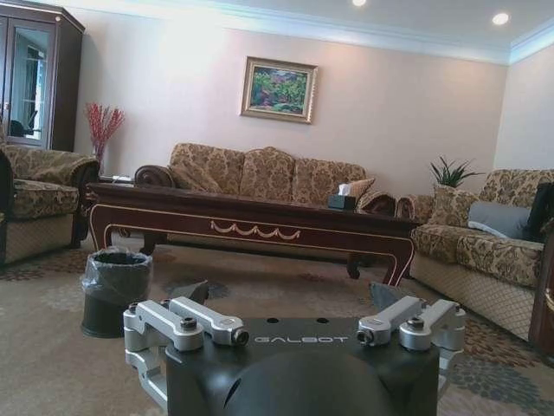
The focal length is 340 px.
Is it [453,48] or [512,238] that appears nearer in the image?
[512,238]

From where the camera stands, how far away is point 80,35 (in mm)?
3592

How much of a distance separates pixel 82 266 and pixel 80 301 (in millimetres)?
584

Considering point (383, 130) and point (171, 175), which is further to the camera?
point (383, 130)

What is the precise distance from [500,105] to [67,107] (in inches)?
189.21

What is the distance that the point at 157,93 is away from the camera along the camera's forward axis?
372.7cm

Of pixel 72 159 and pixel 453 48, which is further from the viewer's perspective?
pixel 453 48

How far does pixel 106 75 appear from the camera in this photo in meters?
3.692

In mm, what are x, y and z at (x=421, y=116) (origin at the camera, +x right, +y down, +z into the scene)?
(1690, -1065, 3849)

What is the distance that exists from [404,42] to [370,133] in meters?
1.103

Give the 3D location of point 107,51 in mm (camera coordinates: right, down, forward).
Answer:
(-1806, -1731, 3675)

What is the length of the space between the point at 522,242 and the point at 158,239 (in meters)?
2.461

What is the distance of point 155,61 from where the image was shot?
370.4cm

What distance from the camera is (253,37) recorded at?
3729 millimetres

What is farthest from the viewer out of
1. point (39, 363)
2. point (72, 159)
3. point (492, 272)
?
point (72, 159)

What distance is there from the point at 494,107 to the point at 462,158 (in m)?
0.701

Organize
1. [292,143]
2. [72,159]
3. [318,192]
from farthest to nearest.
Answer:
1. [292,143]
2. [318,192]
3. [72,159]

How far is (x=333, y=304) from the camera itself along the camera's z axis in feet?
6.006

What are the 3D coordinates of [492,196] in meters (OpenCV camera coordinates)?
(1.697, -0.105, 2.604)

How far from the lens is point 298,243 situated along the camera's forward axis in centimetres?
173.4

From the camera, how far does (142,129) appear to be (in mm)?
3748

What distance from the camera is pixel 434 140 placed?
12.693 ft

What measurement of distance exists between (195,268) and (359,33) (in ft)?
10.424
